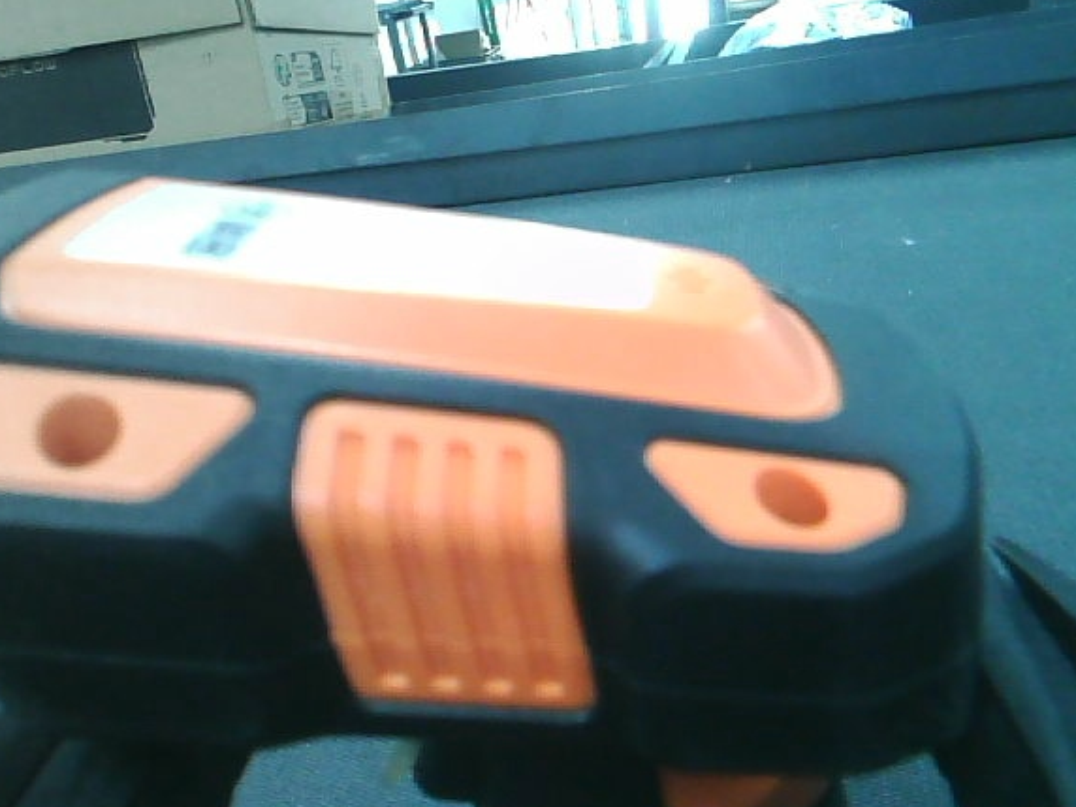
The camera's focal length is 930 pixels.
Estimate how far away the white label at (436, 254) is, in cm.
8.2
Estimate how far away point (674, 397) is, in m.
0.07
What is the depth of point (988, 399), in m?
0.39
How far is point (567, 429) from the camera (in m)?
0.07
